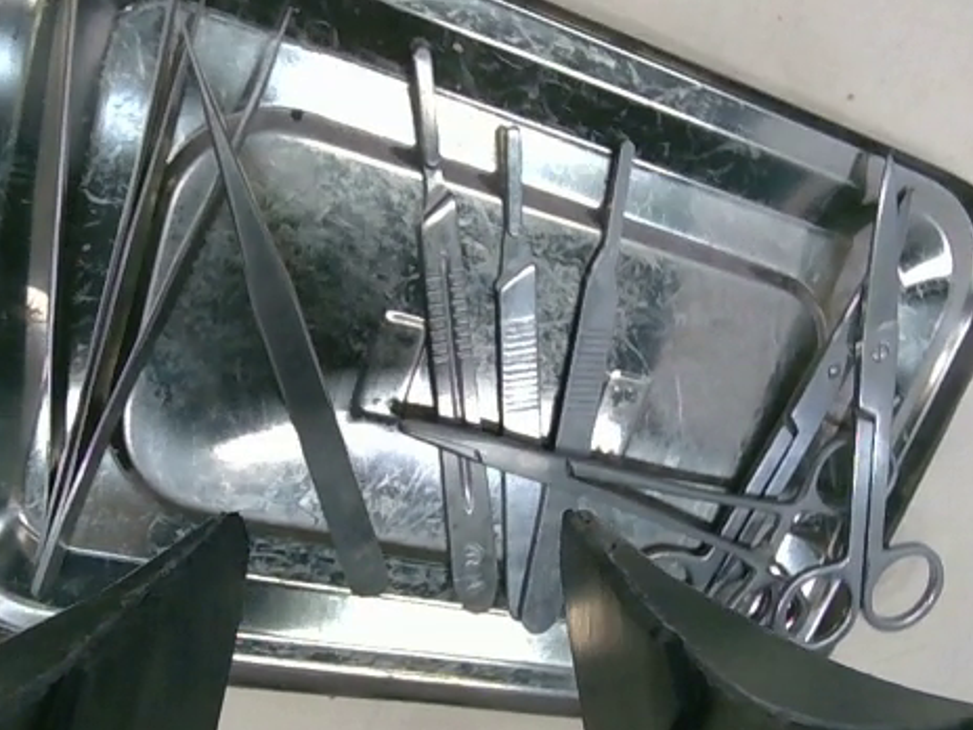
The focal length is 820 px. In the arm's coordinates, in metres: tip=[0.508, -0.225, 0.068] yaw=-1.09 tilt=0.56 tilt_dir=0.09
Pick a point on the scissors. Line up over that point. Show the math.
Scissors: at (852, 575)
Spot straight below the gripper: (366, 434)
Gap right in the picture ≈ 0.138 m
Gap up in the picture ≈ -0.053 m
Picture right, in the arm's axes = (cos(yaw), sin(yaw)) = (cos(-1.09), sin(-1.09)) = (0.462, -0.887)
Picture up, in the arm's axes = (-sin(yaw), cos(yaw)) = (0.887, 0.462)
Move = gap right · picture right + gap up · picture up = 0.138 · (0.462, -0.887) + (-0.053) · (0.887, 0.462) = (0.017, -0.147) m
New position = tip + move = (0.508, -0.225) + (0.017, -0.147) = (0.525, -0.372) m
Length of the move = √(0.017² + (-0.147)²) = 0.148 m
Already lined up (within 0.02 m)? 0.148 ≥ 0.02, so no
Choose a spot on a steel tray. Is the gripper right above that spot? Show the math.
Steel tray: at (751, 191)
Spot straight below the gripper: (366, 434)
Gap right in the picture ≈ 0.094 m
Gap up in the picture ≈ 0.054 m
Picture right, in the arm's axes = (cos(yaw), sin(yaw)) = (cos(-1.09), sin(-1.09)) = (0.462, -0.887)
Picture up, in the arm's axes = (-sin(yaw), cos(yaw)) = (0.887, 0.462)
Move = gap right · picture right + gap up · picture up = 0.094 · (0.462, -0.887) + 0.054 · (0.887, 0.462) = (0.091, -0.058) m
New position = tip + move = (0.508, -0.225) + (0.091, -0.058) = (0.599, -0.283) m
Length of the move = √(0.091² + (-0.058)²) = 0.108 m
Lined up (within 0.02 m)? 0.108 ≥ 0.02, so no
